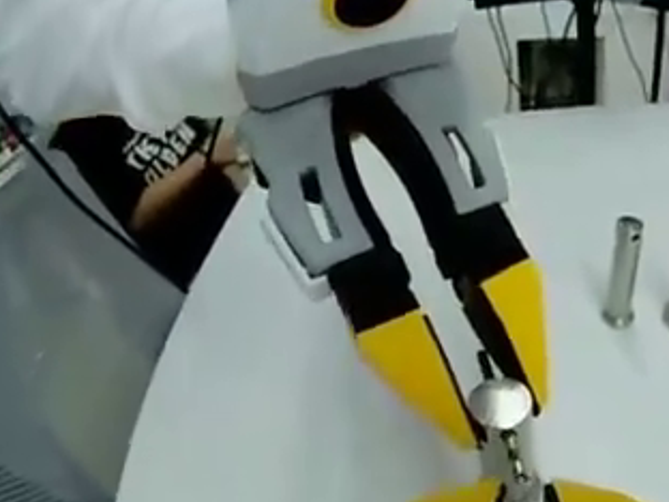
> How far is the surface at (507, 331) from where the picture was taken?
approximately 12.7 centimetres
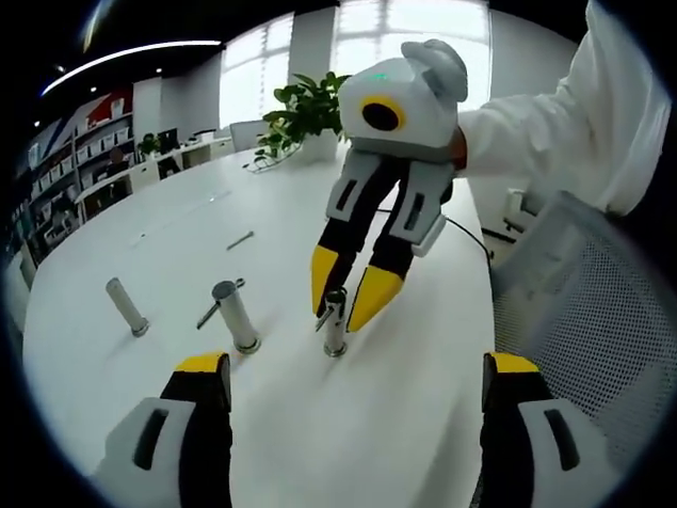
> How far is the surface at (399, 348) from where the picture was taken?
approximately 17.9 centimetres
